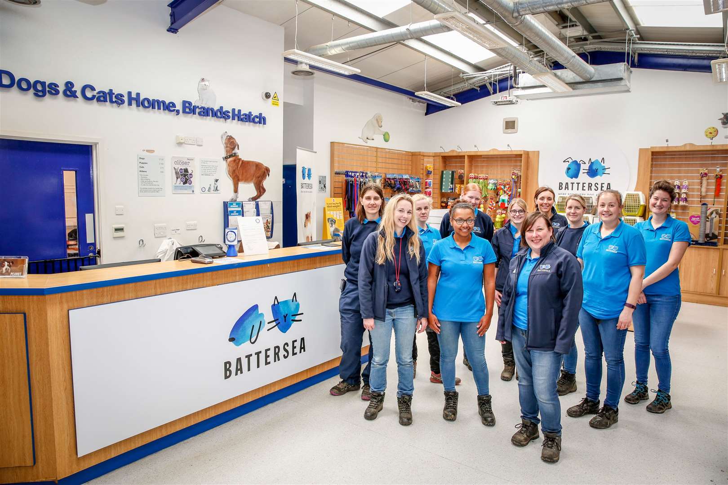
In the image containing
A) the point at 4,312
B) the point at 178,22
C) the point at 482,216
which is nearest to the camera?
the point at 4,312

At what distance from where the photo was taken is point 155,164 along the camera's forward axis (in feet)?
17.5

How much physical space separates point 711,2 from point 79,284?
505 centimetres

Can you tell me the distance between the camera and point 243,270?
3238mm

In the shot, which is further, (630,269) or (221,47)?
(221,47)

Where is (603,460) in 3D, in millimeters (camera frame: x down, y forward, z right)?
(1344, 2818, 1474)

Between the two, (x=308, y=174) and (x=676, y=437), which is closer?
(x=676, y=437)

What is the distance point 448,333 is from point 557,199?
616 cm

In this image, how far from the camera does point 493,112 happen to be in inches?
375

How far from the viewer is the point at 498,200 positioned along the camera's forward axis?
9391mm

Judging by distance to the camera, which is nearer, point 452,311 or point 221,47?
point 452,311

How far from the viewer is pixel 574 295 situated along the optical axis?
2553 millimetres

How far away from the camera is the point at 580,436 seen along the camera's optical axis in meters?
3.10

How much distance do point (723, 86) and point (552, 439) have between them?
23.9 feet

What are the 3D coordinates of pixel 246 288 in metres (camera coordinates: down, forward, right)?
(0.33, 3.25, -0.83)

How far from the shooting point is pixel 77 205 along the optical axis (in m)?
4.80

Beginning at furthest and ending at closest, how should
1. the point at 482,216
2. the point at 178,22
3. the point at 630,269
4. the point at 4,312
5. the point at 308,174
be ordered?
1. the point at 308,174
2. the point at 178,22
3. the point at 482,216
4. the point at 630,269
5. the point at 4,312

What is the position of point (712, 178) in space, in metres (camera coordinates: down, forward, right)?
(-1.03, 7.38, 5.61)

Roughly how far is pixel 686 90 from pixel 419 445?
25.3 feet

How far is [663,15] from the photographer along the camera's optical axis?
6.06 metres

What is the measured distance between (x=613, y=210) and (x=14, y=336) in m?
3.61

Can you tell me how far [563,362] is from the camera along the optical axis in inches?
152

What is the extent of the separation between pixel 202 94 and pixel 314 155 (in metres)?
2.00
